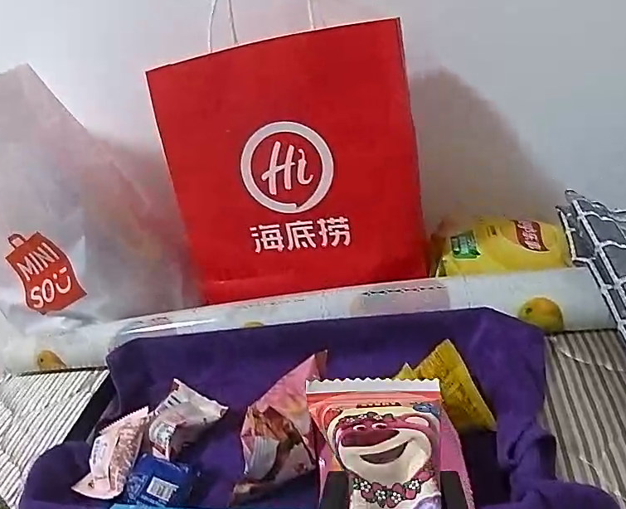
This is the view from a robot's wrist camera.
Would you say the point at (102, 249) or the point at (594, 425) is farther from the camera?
point at (102, 249)
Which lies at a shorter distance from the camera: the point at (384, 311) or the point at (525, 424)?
point at (525, 424)
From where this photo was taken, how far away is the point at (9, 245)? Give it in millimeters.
481
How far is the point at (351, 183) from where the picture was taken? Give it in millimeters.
437
